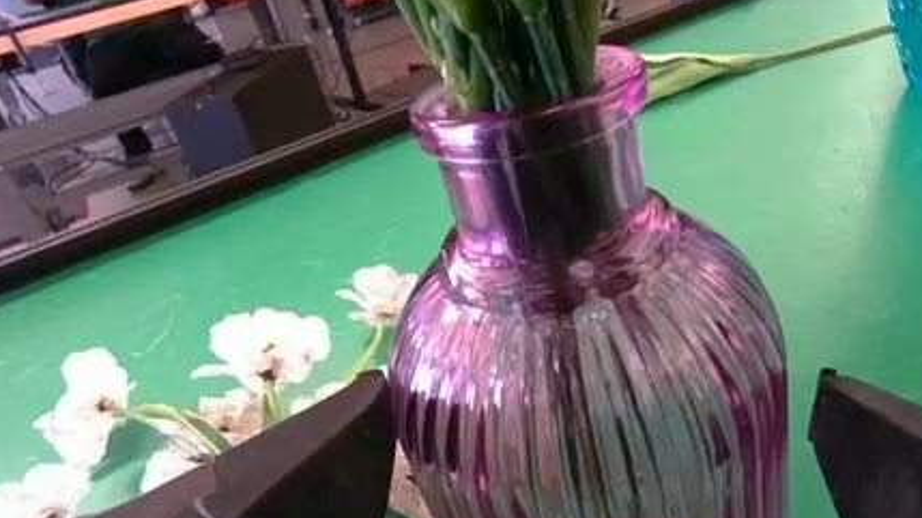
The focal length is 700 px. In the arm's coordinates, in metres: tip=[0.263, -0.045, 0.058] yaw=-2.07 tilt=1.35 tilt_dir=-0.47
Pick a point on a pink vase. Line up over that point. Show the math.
Pink vase: at (587, 379)
Where the gripper would land: (612, 402)
Error right in the image ≈ -0.003 m
Error up in the image ≈ -0.014 m (as if seen from straight overhead; perspective puts the point's pixel above the landing spot)
Image right, in the arm's axes = (cos(yaw), sin(yaw)) = (cos(-2.07), sin(-2.07)) = (-0.479, -0.878)
Image up, in the arm's axes = (-sin(yaw), cos(yaw)) = (0.878, -0.479)
Move = error right · image right + error up · image up = -0.003 · (-0.479, -0.878) + (-0.014) · (0.878, -0.479) = (-0.011, 0.009) m
Target = tip + move = (0.263, -0.045) + (-0.011, 0.009) = (0.252, -0.036) m
Length of the move = √((-0.011)² + 0.009²) = 0.014 m
Lined up before the move (within 0.02 m)? 0.014 < 0.02, so yes
